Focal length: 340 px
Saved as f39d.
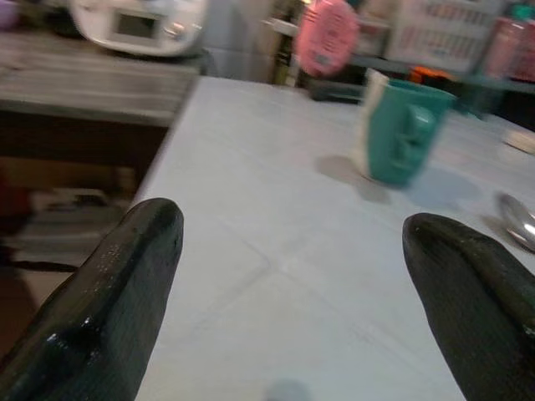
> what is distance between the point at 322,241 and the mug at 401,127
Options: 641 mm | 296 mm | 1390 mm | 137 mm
137 mm
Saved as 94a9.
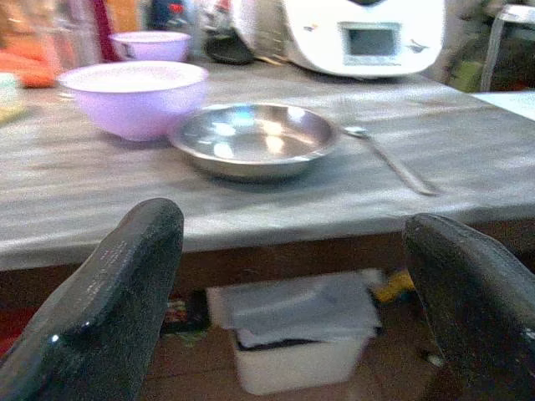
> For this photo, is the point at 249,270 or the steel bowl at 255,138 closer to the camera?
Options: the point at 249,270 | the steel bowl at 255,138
the point at 249,270
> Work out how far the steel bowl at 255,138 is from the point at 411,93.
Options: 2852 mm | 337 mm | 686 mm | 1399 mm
337 mm
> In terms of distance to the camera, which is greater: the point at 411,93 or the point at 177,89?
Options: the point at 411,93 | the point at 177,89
the point at 411,93
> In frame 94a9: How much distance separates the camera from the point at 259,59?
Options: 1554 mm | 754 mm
754 mm
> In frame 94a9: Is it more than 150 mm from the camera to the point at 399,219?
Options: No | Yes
Yes
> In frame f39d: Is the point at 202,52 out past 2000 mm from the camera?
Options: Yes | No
No
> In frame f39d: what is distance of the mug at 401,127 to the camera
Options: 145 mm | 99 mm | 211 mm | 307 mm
307 mm
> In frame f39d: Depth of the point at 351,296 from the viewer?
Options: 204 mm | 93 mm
204 mm
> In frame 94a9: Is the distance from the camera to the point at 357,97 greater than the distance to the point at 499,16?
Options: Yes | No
No
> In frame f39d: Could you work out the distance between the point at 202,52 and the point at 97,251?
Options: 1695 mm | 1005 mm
1005 mm
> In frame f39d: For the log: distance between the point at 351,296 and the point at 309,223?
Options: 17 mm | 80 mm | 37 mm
80 mm
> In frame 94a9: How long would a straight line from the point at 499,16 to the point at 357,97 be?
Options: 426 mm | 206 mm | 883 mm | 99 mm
426 mm
